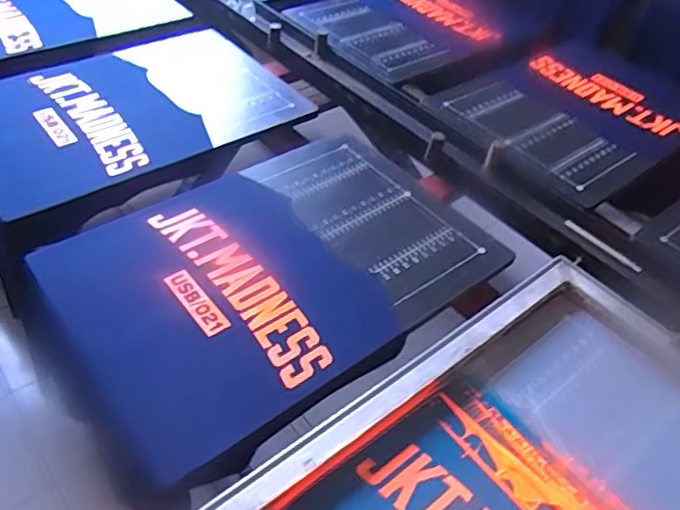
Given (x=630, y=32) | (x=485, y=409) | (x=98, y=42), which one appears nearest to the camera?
(x=485, y=409)

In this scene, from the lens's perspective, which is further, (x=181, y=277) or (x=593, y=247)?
(x=593, y=247)

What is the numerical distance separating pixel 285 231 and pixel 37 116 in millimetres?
492

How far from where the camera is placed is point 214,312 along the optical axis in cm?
73.3

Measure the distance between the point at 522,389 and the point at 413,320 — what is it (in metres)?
0.16

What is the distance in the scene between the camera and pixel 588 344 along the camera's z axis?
781 millimetres

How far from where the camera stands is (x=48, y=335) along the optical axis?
1113 millimetres

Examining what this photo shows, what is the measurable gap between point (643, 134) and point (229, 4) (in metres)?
0.92

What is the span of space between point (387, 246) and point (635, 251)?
393 mm

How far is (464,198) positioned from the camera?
3.214 ft

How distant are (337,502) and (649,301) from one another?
1.831 ft

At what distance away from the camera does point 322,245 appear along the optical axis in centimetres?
85.0

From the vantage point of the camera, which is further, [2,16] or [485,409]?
[2,16]

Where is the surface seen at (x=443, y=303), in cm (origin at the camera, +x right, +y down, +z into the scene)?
(14.2, 6.7, 80.8)

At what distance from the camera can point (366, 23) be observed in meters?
1.38

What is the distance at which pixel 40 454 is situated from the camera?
1396 millimetres

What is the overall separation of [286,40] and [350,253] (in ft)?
1.86

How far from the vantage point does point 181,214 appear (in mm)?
847

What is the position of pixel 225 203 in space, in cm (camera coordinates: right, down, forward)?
(-17.9, -8.0, 88.5)

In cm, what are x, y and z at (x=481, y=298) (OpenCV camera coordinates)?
(19.9, 6.2, 83.1)

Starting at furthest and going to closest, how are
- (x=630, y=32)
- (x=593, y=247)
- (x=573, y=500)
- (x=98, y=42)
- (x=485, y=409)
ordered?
(x=630, y=32) → (x=98, y=42) → (x=593, y=247) → (x=485, y=409) → (x=573, y=500)

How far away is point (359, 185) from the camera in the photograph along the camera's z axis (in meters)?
0.95

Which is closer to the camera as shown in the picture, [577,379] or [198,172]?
[577,379]
